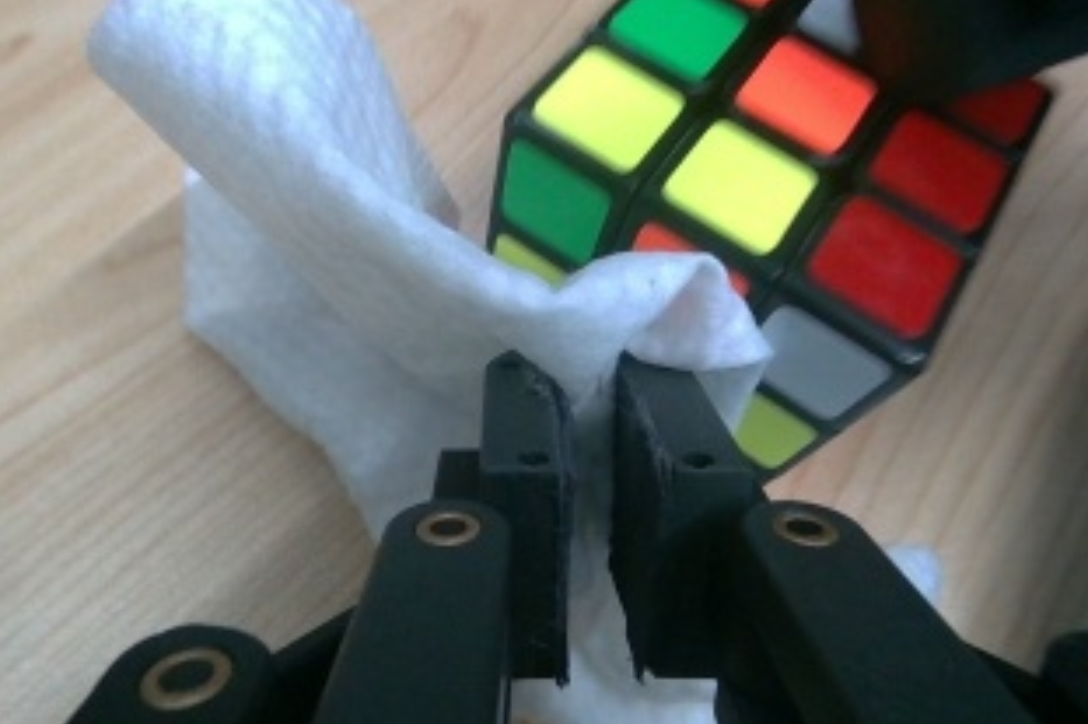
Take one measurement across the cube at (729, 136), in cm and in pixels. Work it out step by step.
Real span ≈ 5.5 cm
Endpoints: (596, 28), (949, 315)
Span in pixels = √((949 - 596)² + (315 - 28)²) = 455 px
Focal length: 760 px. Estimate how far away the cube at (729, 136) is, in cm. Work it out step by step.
Depth = focal length × real span / span in pixels = 760 × 5.5 / 455 = 9.2 cm
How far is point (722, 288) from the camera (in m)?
0.082
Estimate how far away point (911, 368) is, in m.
0.083
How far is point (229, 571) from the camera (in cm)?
11.9
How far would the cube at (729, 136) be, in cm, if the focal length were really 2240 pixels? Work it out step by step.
Depth = focal length × real span / span in pixels = 2240 × 5.5 / 455 = 27.1 cm
